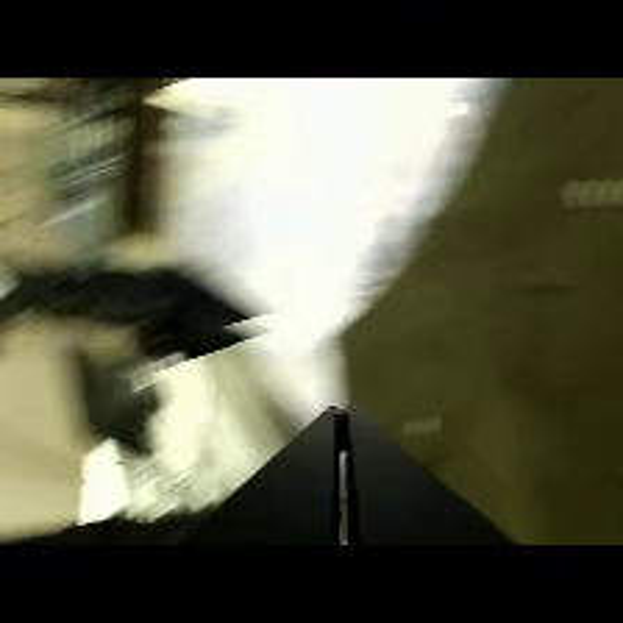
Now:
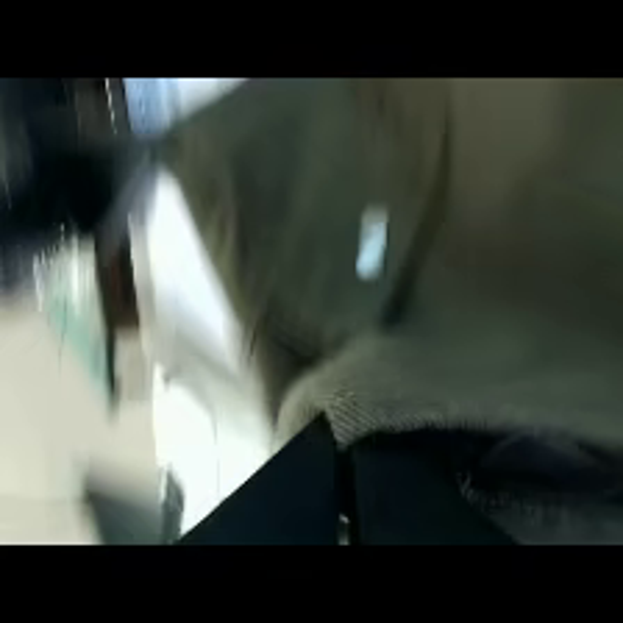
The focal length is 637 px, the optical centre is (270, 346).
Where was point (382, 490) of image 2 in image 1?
on the gripper
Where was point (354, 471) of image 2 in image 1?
on the gripper
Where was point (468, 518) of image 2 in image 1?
on the gripper
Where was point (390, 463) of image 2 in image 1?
on the gripper
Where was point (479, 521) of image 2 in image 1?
on the gripper
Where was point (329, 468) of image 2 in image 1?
on the gripper
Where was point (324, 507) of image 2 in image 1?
on the gripper
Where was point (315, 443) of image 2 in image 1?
on the gripper
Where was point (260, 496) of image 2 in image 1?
on the gripper
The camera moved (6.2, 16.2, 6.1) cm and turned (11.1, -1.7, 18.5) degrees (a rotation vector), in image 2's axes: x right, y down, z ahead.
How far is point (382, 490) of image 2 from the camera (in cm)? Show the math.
Match in image 1: it moves with the camera, so can't triangulate
Estimated depth ≈ 11.7 cm
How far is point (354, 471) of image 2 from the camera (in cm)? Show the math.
Match in image 1: it moves with the camera, so can't triangulate
Estimated depth ≈ 12.9 cm
